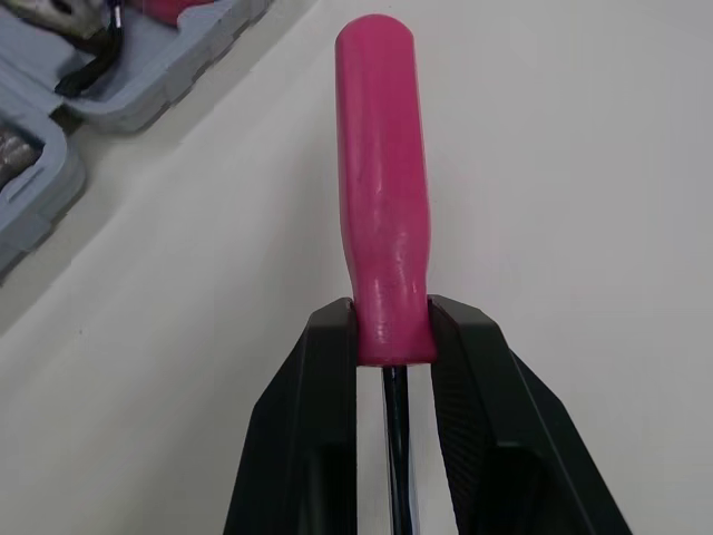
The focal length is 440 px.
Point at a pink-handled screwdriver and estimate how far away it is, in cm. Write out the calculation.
Pixel: (383, 190)
Edges: (351, 277), (425, 273)
Size in the image = sqrt((425 - 351)^2 + (277 - 273)^2) = 74 px
True size: about 1.6 cm
Distance = focal length * true size / size in the image = 440 * 1.6 / 74 = 9.5 cm
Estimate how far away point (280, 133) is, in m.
0.168
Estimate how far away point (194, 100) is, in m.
0.167
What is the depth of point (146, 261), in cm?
14.9
